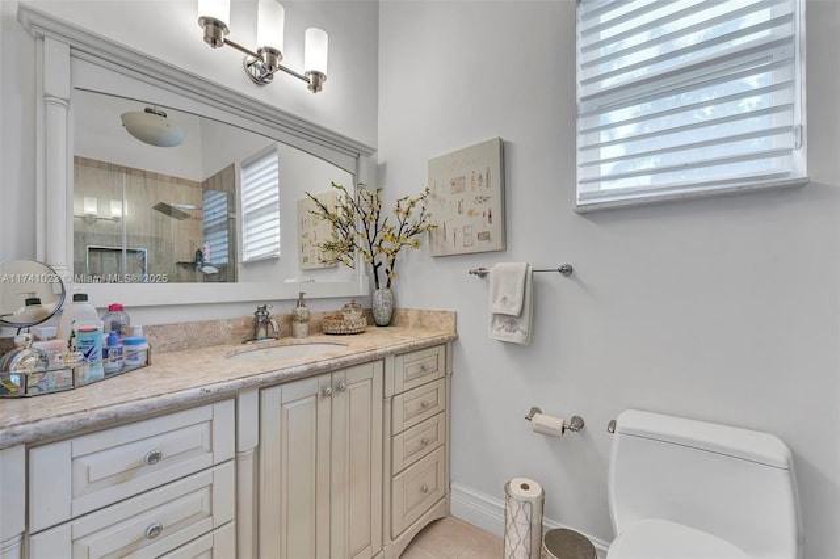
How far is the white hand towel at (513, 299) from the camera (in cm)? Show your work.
Edge pixels: (510, 262), (510, 343)
Actual span ≈ 33.8 cm
Apparent span = 343 − 262 = 81 px
Focal length ≈ 350 px
Distance from the camera = focal length × actual span / apparent span = 350 × 33.8 / 81 = 146.0 cm
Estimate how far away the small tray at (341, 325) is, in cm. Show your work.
Edge pixels: (321, 325), (367, 326)
Actual span ≈ 22.3 cm
Apparent span = √((367 − 321)² + (326 − 325)²) = 46 px
Distance from the camera = focal length × actual span / apparent span = 350 × 22.3 / 46 = 169.7 cm
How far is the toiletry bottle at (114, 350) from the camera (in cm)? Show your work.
Edge pixels: (113, 330), (113, 374)
Actual span ≈ 12.0 cm
Apparent span = 374 − 330 = 44 px
Distance from the camera = focal length × actual span / apparent span = 350 × 12.0 / 44 = 95.5 cm
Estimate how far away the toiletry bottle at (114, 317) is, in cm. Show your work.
Edge pixels: (119, 303), (119, 336)
Actual span ≈ 10.2 cm
Apparent span = 336 − 303 = 33 px
Distance from the camera = focal length × actual span / apparent span = 350 × 10.2 / 33 = 108.2 cm
